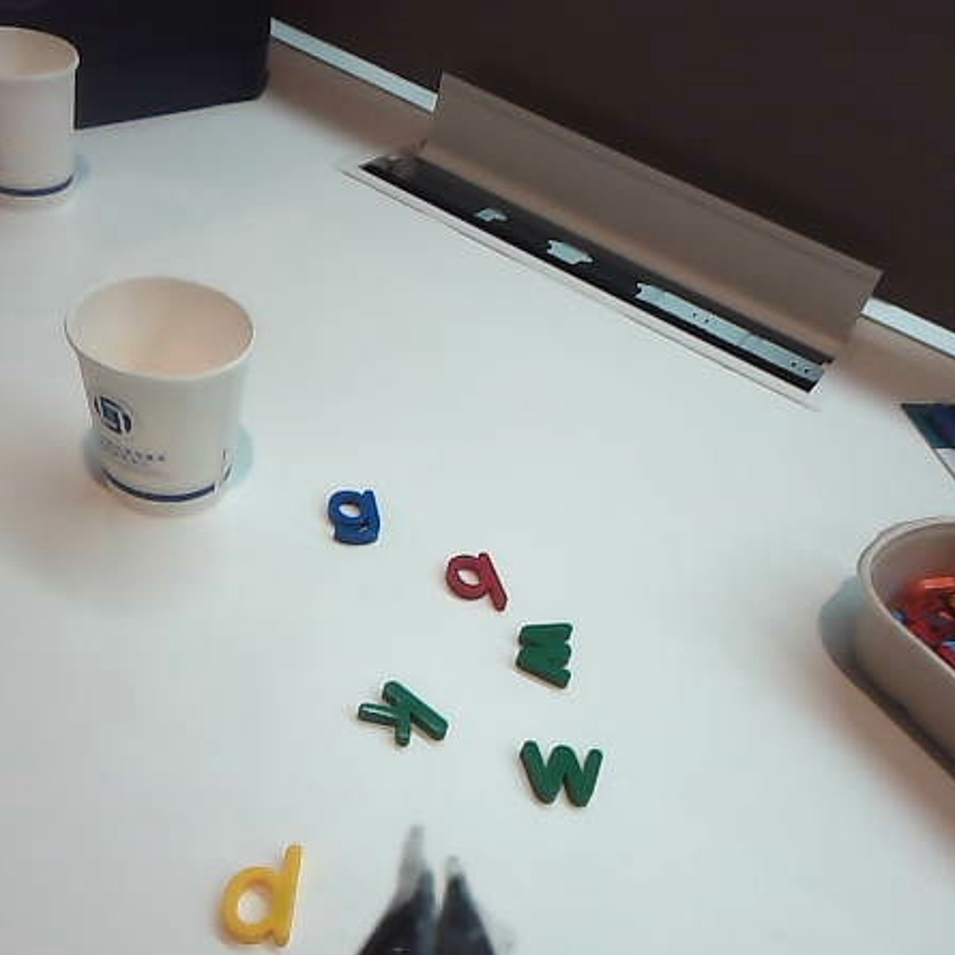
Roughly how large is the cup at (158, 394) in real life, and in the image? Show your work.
Physical size ≈ 9.7 cm
Endpoints: (158, 277), (158, 503)
Size in the image = 503 - 277 = 226 px
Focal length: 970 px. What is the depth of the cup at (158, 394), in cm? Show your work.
Depth = focal length * physical size / size in the image = 970 * 9.7 / 226 = 41.6 cm
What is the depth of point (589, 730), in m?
0.399
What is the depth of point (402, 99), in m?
0.840
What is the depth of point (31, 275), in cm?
54.3
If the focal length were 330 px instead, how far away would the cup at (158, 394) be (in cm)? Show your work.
Depth = focal length * physical size / size in the image = 330 * 9.7 / 226 = 14.2 cm
